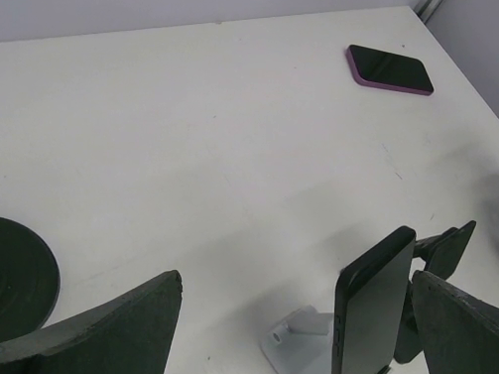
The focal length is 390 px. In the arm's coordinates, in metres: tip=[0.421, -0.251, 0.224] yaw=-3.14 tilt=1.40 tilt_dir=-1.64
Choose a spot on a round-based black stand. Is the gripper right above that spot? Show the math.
Round-based black stand: pixel (18, 266)
Spot straight below the gripper: (199, 367)
Offset right in the picture ≈ -0.146 m
Offset up in the picture ≈ 0.060 m
Picture right, in the arm's axes = (cos(yaw), sin(yaw)) = (cos(-3.14), sin(-3.14)) = (-1.000, -0.002)
Picture up, in the arm's axes = (-sin(yaw), cos(yaw)) = (0.002, -1.000)
Move = offset right × picture right + offset up × picture up = -0.146 × (-1.000, -0.002) + 0.060 × (0.002, -1.000) = (0.146, -0.060) m
Target = tip + move = (0.421, -0.251) + (0.146, -0.060) = (0.567, -0.311) m
Length of the move = √(0.146² + (-0.060)²) = 0.158 m
Lined up (within 0.02 m)? 0.158 ≥ 0.02, so no
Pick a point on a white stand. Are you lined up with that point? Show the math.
White stand: pixel (299, 345)
Spot straight below the gripper: (199, 367)
Offset right in the picture ≈ 0.084 m
Offset up in the picture ≈ 0.024 m
Picture right, in the arm's axes = (cos(yaw), sin(yaw)) = (cos(-3.14), sin(-3.14)) = (-1.000, -0.002)
Picture up, in the arm's axes = (-sin(yaw), cos(yaw)) = (0.002, -1.000)
Move = offset right × picture right + offset up × picture up = 0.084 × (-1.000, -0.002) + 0.024 × (0.002, -1.000) = (-0.084, -0.024) m
Target = tip + move = (0.421, -0.251) + (-0.084, -0.024) = (0.337, -0.275) m
Length of the move = √((-0.084)² + (-0.024)²) = 0.087 m
Lined up (within 0.02 m)? 0.087 ≥ 0.02, so no
